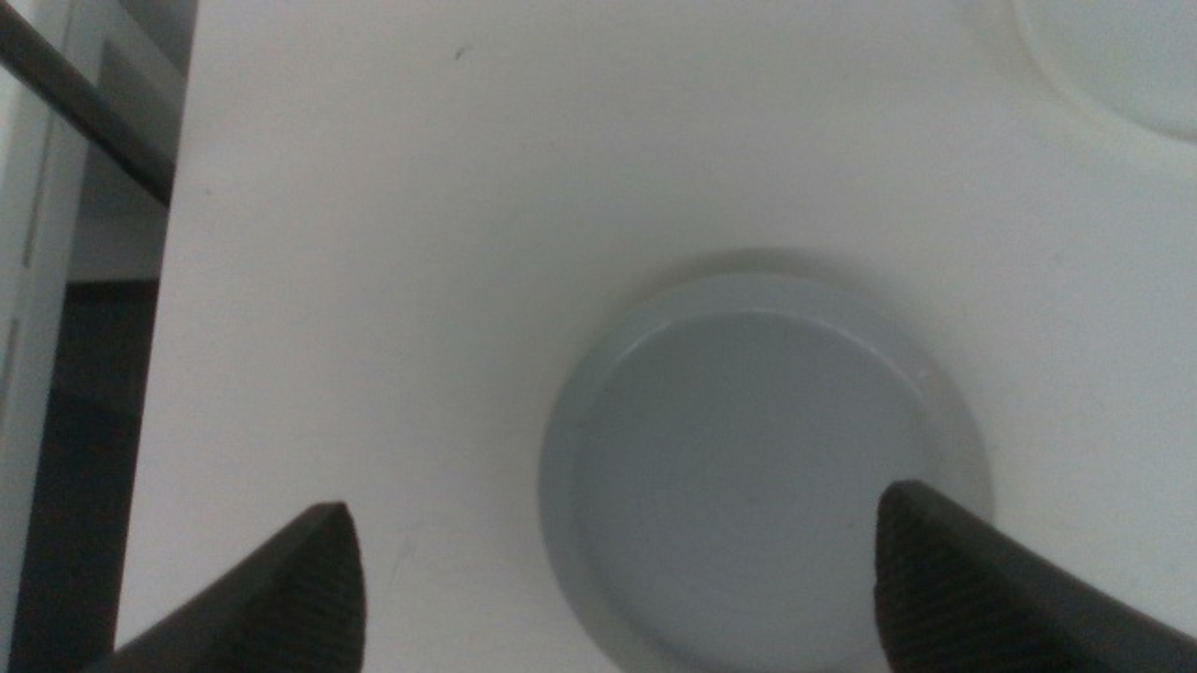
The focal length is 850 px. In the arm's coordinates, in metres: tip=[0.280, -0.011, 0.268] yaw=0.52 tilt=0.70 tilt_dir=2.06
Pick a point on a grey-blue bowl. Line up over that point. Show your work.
Grey-blue bowl: at (760, 466)
Where the gripper would land: (604, 604)
Offset right in the image ≈ 0.068 m
Offset up in the image ≈ 0.054 m
Image right, in the arm's axes = (cos(yaw), sin(yaw)) = (cos(0.52), sin(0.52)) = (0.868, 0.497)
Image up, in the arm's axes = (-sin(yaw), cos(yaw)) = (-0.497, 0.868)
Move = offset right × image right + offset up × image up = 0.068 × (0.868, 0.497) + 0.054 × (-0.497, 0.868) = (0.032, 0.081) m
Goal = tip + move = (0.280, -0.011) + (0.032, 0.081) = (0.312, 0.070) m
Distance to move = √(0.032² + 0.081²) = 0.087 m
Lined up before moving (within 0.02 m)? 0.087 ≥ 0.02, so no
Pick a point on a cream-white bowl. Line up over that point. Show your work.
Cream-white bowl: at (1123, 68)
Where the gripper would land: (604, 604)
Offset right in the image ≈ 0.268 m
Offset up in the image ≈ 0.251 m
Image right, in the arm's axes = (cos(yaw), sin(yaw)) = (cos(0.52), sin(0.52)) = (0.868, 0.497)
Image up, in the arm's axes = (-sin(yaw), cos(yaw)) = (-0.497, 0.868)
Move = offset right × image right + offset up × image up = 0.268 × (0.868, 0.497) + 0.251 × (-0.497, 0.868) = (0.108, 0.351) m
Goal = tip + move = (0.280, -0.011) + (0.108, 0.351) = (0.388, 0.340) m
Distance to move = √(0.108² + 0.351²) = 0.367 m
Lined up before moving (within 0.02 m)? 0.367 ≥ 0.02, so no
